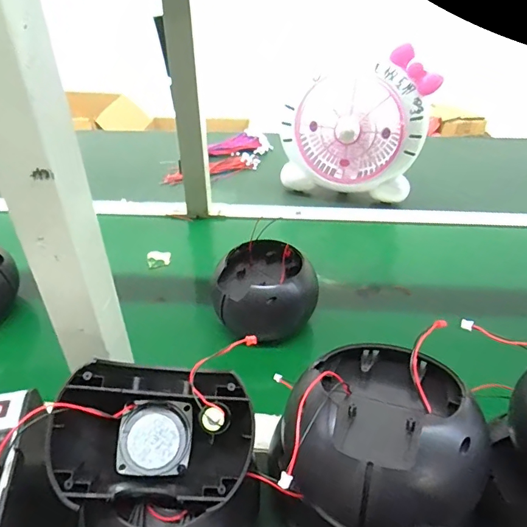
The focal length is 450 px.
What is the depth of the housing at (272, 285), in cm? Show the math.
Edges: (212, 291), (319, 291)
True span ≈ 13.5 cm
Span in the image = 319 - 212 = 107 px
Distance from the camera = focal length · true span / span in the image = 450 · 13.5 / 107 = 56.8 cm
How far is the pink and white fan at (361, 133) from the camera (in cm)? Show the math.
Edges: (281, 123), (429, 123)
True span ≈ 27.4 cm
Span in the image = 429 - 281 = 148 px
Distance from the camera = focal length · true span / span in the image = 450 · 27.4 / 148 = 83.3 cm
